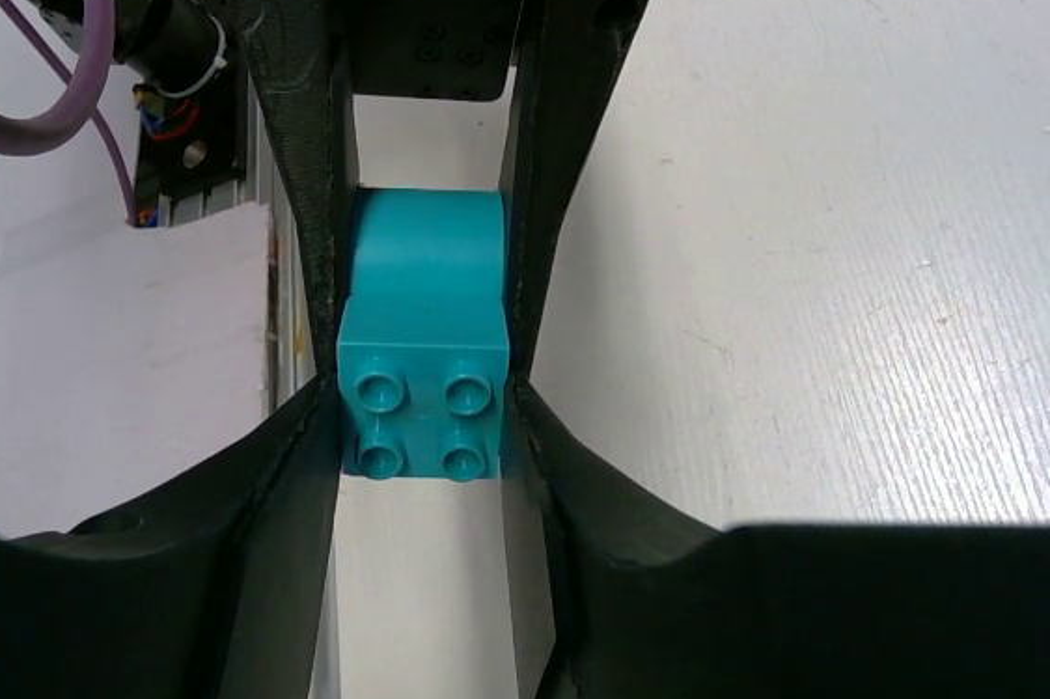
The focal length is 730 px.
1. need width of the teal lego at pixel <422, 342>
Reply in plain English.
The physical width of the teal lego at pixel <422, 342> comes out to 0.031 meters.
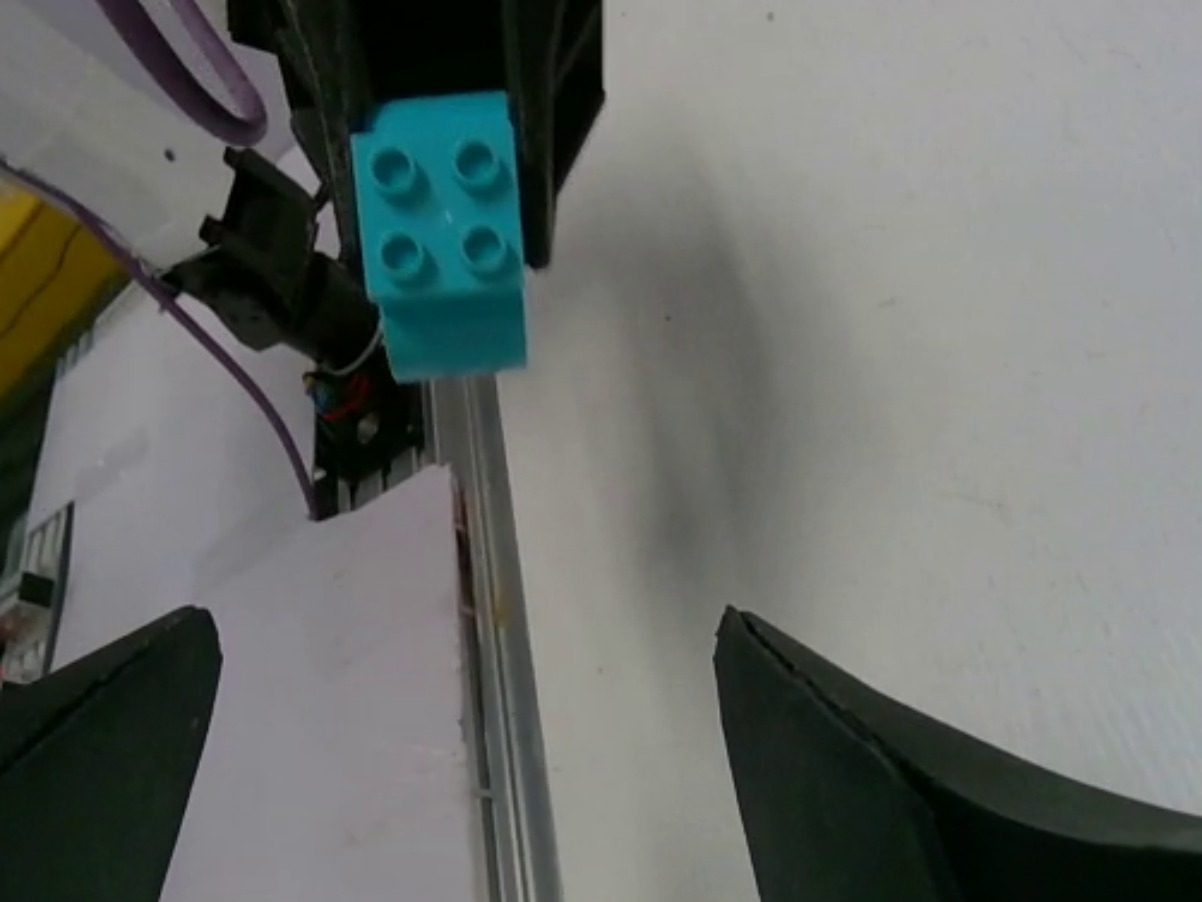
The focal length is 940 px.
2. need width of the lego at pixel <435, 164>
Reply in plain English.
The physical width of the lego at pixel <435, 164> comes out to 0.031 meters.
